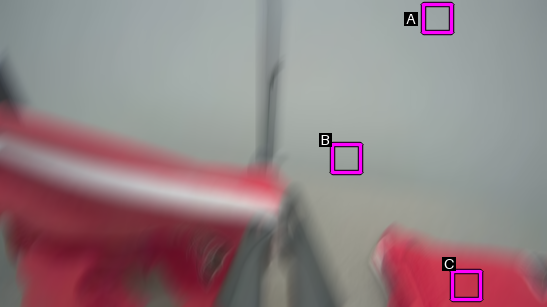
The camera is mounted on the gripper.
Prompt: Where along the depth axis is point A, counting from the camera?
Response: 492 mm

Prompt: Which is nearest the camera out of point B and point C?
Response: point C

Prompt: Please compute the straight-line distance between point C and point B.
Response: 502 mm

